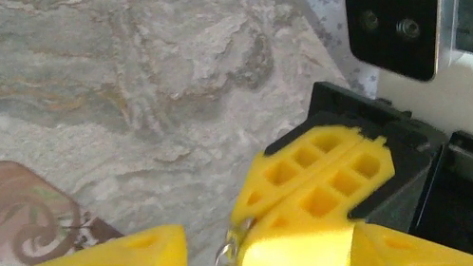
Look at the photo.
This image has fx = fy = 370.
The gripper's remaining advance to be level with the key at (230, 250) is 2 centimetres.
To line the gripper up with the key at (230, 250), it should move 1 centimetre left and 2 centimetres down.
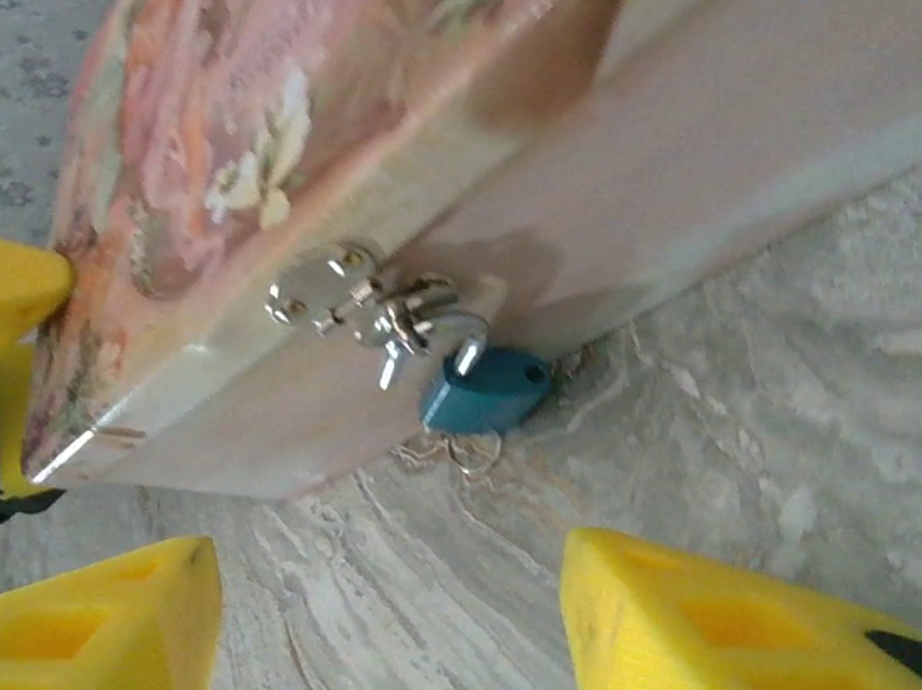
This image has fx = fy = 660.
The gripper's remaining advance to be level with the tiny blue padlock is 5 centimetres.
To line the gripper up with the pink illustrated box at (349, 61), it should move 1 centimetre left and 6 centimetres up.
